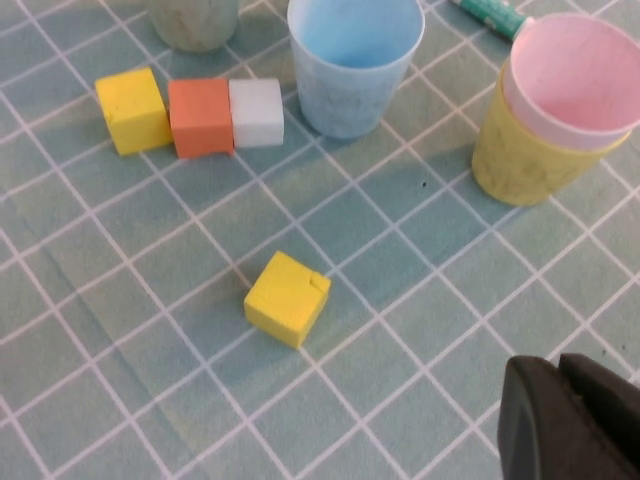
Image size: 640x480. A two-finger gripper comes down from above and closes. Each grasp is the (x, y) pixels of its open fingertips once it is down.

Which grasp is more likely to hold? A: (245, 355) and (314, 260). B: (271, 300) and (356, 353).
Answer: A

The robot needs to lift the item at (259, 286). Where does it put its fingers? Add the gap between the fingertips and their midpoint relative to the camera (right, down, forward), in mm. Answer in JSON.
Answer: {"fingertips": [[245, 284], [329, 335]], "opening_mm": 59, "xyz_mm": [-20, 36, 362]}

